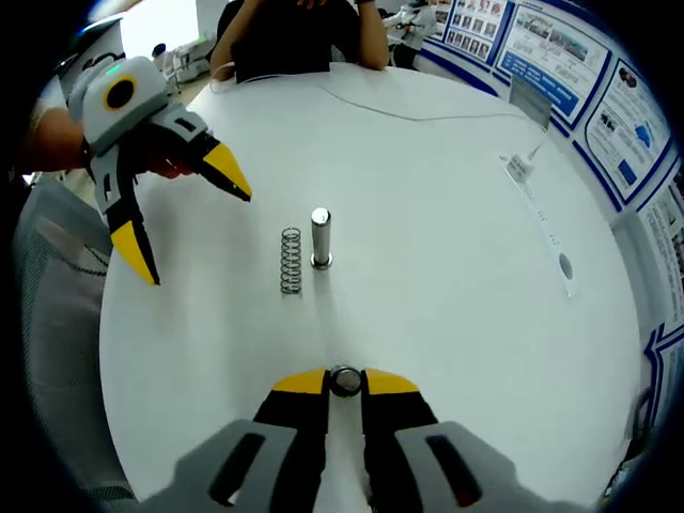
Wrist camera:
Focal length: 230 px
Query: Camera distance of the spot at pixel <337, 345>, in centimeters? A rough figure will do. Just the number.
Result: 15
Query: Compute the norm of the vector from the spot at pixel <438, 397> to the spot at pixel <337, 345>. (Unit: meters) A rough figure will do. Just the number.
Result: 0.09
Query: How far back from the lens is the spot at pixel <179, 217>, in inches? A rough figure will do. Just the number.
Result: 7
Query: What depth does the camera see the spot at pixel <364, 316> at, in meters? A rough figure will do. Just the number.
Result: 0.16
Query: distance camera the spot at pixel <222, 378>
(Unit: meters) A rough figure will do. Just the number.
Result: 0.13
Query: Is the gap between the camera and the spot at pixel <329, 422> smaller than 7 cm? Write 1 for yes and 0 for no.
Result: 0
